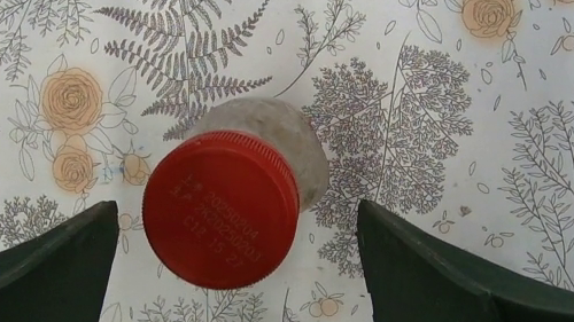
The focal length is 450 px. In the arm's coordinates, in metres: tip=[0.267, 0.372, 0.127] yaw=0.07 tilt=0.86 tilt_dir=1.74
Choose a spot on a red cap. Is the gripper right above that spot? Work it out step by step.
Red cap: at (220, 199)
Where the gripper would land: (236, 211)
Gap right in the picture: about 0.003 m
Gap up in the picture: about 0.009 m
Picture right, in the arm's axes = (cos(yaw), sin(yaw)) = (cos(0.07), sin(0.07)) = (0.998, 0.070)
Picture up, in the arm's axes = (-sin(yaw), cos(yaw)) = (-0.070, 0.998)
Move = gap right * picture right + gap up * picture up = 0.003 * (0.998, 0.070) + 0.009 * (-0.070, 0.998) = (0.002, 0.009) m
Goal = tip + move = (0.267, 0.372) + (0.002, 0.009) = (0.269, 0.381) m
Distance to move = sqrt(0.002^2 + 0.009^2) = 0.009 m
Lined up (within 0.02 m)? 0.009 < 0.02, so yes
